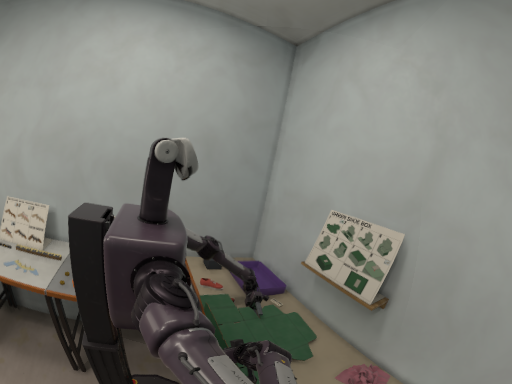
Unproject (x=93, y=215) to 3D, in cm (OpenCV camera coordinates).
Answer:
(-36.7, 5.3, 37.7)

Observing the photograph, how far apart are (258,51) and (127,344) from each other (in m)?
2.563

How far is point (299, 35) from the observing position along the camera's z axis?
140.6 centimetres

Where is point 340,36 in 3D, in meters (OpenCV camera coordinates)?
(0.591, -1.087, 1.113)

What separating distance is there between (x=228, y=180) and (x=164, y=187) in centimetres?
107.7

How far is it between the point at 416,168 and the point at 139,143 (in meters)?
1.526

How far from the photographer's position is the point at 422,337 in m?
0.503

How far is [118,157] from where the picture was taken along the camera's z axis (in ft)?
3.793

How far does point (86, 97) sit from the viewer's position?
967 millimetres

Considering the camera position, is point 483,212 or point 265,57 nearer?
point 483,212

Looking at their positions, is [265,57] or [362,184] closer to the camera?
[362,184]

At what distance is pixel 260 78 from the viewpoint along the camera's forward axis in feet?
4.918

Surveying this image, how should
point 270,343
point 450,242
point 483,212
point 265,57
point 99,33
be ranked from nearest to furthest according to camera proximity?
1. point 270,343
2. point 483,212
3. point 450,242
4. point 99,33
5. point 265,57

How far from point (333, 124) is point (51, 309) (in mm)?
1923

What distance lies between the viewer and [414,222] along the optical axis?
2.213 feet

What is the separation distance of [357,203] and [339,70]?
85.3cm

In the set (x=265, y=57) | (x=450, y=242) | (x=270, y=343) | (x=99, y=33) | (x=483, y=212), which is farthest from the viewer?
(x=265, y=57)

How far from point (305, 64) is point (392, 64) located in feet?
2.684

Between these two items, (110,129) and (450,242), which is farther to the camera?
(110,129)

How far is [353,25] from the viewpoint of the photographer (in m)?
1.002

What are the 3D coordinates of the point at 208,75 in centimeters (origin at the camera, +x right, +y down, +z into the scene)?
(-33.8, -82.9, 132.0)

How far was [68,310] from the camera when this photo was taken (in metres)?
1.055

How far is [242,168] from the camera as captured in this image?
157.2cm
